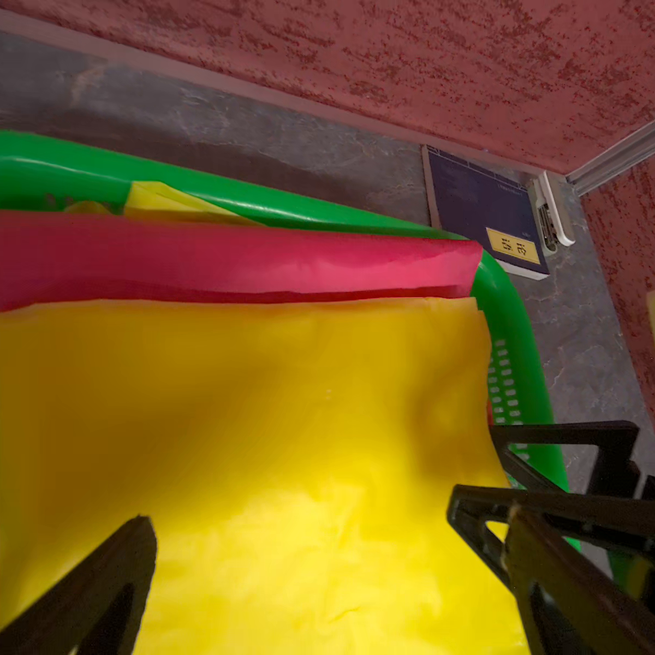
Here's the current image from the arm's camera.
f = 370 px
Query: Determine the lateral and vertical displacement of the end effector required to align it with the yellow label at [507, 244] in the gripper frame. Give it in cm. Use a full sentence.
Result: The gripper should go 21.7 cm to the right and 3.3 cm down.
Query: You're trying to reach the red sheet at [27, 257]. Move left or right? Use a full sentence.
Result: Measured against the claw, the red sheet at [27, 257] lies left.
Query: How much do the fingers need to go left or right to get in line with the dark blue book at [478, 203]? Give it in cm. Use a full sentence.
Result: Laterally, the dark blue book at [478, 203] lies away from the gripper tips by 18.0 cm to the right.
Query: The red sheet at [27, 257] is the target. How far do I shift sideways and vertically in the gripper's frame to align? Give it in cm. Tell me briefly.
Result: You'd move 10.9 cm to the left and 4.9 cm up.
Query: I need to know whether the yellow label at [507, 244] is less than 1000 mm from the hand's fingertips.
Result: Yes.
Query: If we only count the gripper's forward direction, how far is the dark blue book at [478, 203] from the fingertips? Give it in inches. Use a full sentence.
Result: To be level with the dark blue book at [478, 203], the gripper must still advance 15.8 in.
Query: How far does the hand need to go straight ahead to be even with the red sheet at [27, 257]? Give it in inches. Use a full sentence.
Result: The gripper's remaining advance to be level with the red sheet at [27, 257] is 2.6 in.
